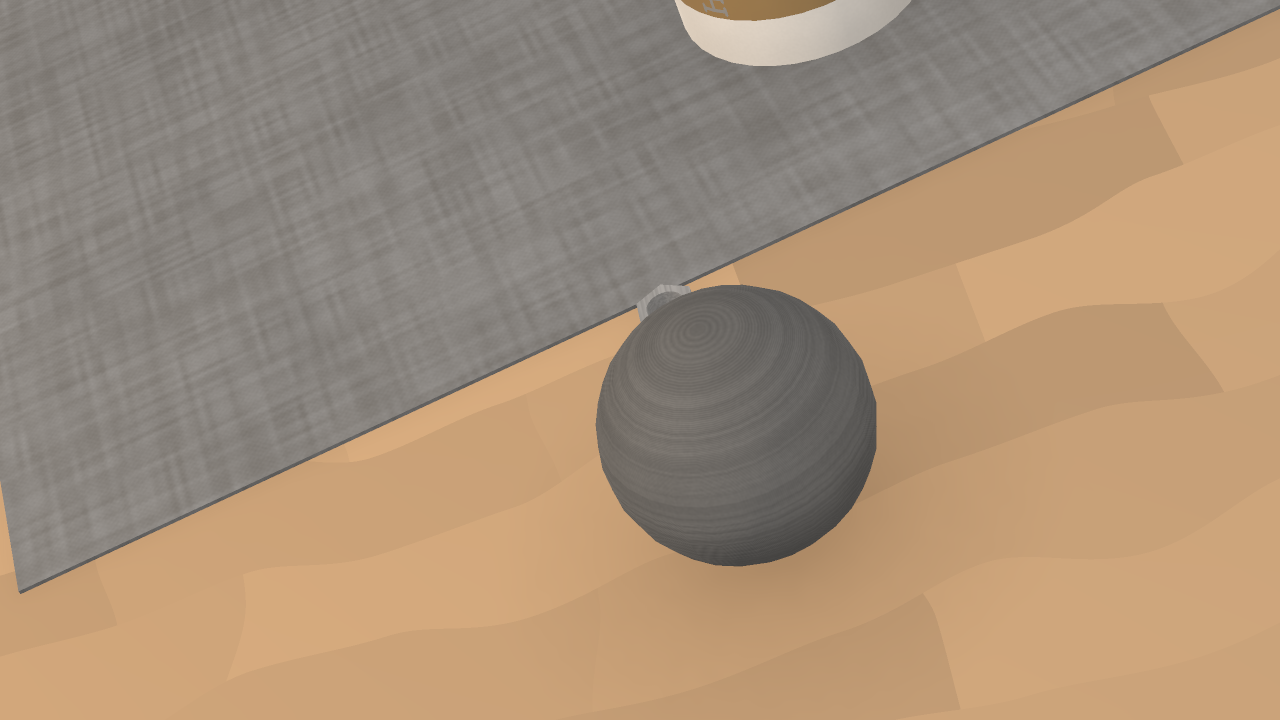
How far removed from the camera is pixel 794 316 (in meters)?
0.47

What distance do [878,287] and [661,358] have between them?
3.62 inches

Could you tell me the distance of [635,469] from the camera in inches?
18.39

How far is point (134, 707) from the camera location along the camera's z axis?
52.1cm

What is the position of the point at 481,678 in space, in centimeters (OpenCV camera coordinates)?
(-3.3, 6.6, 49.7)

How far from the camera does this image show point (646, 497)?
0.47 m

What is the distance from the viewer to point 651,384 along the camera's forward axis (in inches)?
18.26

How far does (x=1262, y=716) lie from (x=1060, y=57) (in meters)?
0.20

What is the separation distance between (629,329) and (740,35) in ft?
0.30

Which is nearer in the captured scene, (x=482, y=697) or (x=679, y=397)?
(x=679, y=397)

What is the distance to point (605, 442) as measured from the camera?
475 mm

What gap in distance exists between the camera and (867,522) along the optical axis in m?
0.49

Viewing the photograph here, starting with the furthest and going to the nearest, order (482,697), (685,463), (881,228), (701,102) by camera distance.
(701,102), (881,228), (482,697), (685,463)

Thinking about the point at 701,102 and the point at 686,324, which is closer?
the point at 686,324

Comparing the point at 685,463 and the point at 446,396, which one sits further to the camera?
the point at 446,396

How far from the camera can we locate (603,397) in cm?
47.7

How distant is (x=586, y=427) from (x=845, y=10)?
0.431 ft

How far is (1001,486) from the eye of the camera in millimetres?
491

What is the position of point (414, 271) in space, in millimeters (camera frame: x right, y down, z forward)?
(-56, -22, 592)

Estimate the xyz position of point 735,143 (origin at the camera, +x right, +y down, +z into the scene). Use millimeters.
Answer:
(23, -53, 589)

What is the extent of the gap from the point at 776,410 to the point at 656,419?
0.076ft

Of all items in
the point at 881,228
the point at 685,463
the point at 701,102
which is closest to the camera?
the point at 685,463

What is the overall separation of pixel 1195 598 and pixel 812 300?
0.12 m
